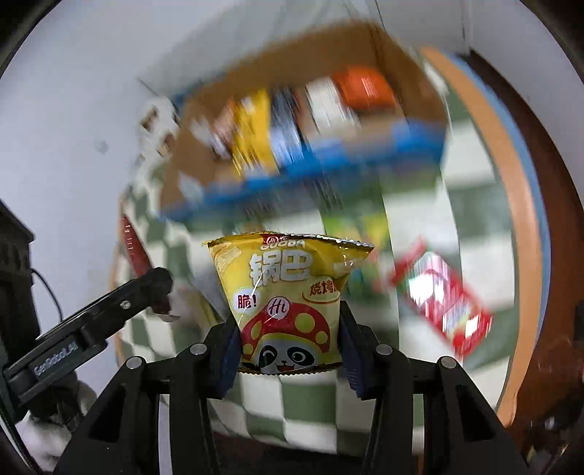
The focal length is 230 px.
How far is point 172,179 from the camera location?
31.4 cm

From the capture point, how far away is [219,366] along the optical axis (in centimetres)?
6.9

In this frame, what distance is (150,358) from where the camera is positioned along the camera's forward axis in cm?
38.8

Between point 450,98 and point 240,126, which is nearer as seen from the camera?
point 450,98

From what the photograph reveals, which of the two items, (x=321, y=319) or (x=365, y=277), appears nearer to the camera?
(x=321, y=319)

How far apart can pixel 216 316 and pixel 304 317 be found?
27.3cm

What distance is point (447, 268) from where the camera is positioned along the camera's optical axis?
200mm

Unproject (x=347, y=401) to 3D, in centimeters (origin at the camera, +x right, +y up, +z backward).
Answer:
(7.6, -19.6, -23.6)

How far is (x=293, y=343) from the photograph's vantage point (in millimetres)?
90

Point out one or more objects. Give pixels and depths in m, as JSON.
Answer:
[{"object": "red snack pack", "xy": [442, 303], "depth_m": 0.198}, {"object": "yellow panda snack bag", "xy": [288, 300], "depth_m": 0.093}]

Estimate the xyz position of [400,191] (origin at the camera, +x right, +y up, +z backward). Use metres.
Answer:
(0.130, 0.068, -0.233)

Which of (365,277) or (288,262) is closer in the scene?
(288,262)

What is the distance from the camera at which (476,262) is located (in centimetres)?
18.4

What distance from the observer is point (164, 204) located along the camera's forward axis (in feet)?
0.98

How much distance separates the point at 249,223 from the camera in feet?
1.05

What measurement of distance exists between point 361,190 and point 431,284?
13.8 centimetres

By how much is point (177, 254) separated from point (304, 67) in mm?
415

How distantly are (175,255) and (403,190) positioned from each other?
390mm
